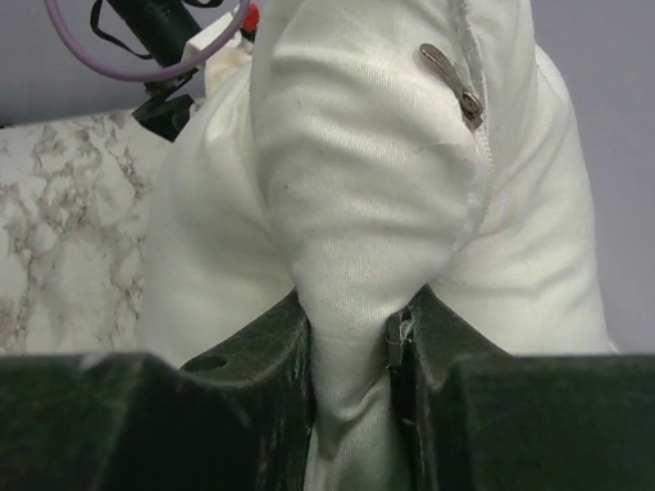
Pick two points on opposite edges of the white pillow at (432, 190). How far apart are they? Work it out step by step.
True size ≈ 14.6 cm
Edge pixels: (152, 222), (585, 173)
Size in pixels = √((585 - 152)² + (222 - 173)²) = 436 px
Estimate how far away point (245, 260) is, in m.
0.15
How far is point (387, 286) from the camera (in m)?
0.10
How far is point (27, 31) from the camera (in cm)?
66.4
